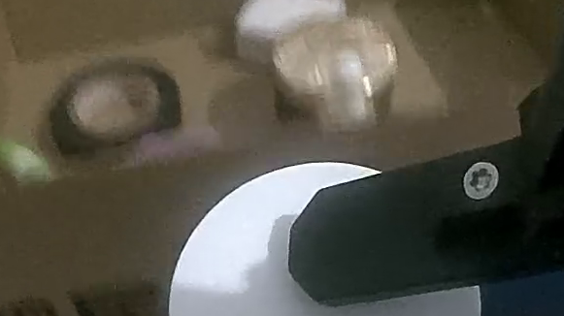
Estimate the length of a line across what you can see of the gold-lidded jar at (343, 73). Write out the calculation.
Physical size ~ 5.2 cm
Opposite edges: (276, 84), (397, 66)
Apparent size = sqrt((397 - 276)**2 + (84 - 66)**2) = 122 px
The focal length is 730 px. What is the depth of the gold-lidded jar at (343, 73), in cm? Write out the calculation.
Distance = focal length * physical size / apparent size = 730 * 5.2 / 122 = 31.1 cm
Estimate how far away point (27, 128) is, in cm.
33.8
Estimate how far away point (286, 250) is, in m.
0.12
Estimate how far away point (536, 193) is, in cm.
8.0
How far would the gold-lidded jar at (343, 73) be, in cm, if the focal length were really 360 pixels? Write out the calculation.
Distance = focal length * physical size / apparent size = 360 * 5.2 / 122 = 15.3 cm
